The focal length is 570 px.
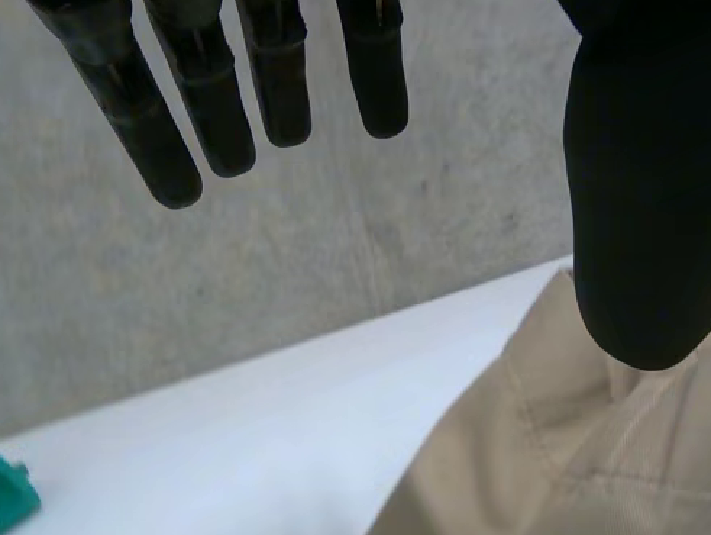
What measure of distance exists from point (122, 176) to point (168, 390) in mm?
255

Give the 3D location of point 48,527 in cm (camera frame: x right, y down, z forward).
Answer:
(-23.2, 19.7, 42.9)

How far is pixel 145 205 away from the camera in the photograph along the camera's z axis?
0.665 metres

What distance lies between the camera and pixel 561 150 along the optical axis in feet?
2.576

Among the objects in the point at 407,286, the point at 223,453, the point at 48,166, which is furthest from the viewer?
the point at 407,286

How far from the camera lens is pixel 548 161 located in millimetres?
782

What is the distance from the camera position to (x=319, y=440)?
18.01 inches

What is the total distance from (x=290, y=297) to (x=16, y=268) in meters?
0.308

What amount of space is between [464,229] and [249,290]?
0.966ft

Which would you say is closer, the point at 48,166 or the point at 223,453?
the point at 223,453

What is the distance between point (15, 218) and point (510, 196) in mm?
604

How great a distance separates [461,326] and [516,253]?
21.4 cm

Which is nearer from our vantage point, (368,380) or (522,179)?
(368,380)

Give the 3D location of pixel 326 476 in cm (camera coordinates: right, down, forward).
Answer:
(-2.0, 14.9, 40.2)

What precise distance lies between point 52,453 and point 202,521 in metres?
0.281

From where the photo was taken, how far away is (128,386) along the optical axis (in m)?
0.689

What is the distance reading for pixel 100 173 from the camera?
64.9 centimetres

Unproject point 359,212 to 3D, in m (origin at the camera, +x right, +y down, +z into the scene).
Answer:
(0.006, -0.070, 0.728)

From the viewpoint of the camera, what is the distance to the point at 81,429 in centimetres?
62.3

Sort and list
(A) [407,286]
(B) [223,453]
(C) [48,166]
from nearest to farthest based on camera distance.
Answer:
1. (B) [223,453]
2. (C) [48,166]
3. (A) [407,286]

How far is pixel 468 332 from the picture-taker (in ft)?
1.989

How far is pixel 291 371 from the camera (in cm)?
62.9

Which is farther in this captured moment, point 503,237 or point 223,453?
point 503,237
